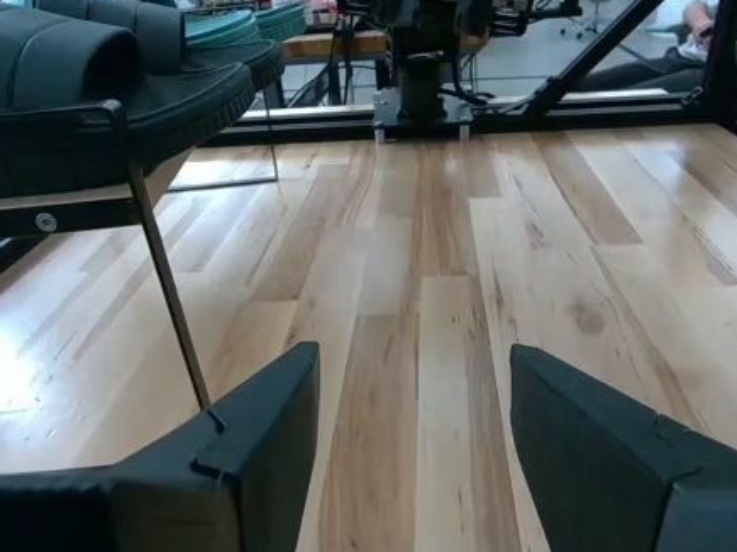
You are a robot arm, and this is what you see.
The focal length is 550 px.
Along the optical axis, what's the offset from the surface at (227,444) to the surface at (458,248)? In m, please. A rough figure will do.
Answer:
about 0.40 m
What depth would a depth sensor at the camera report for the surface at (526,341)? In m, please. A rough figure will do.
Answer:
about 0.35 m
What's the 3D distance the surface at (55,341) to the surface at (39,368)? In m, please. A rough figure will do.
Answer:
about 0.03 m
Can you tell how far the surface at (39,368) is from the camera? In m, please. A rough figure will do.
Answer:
about 0.37 m
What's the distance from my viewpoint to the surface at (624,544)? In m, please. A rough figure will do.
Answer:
about 0.07 m
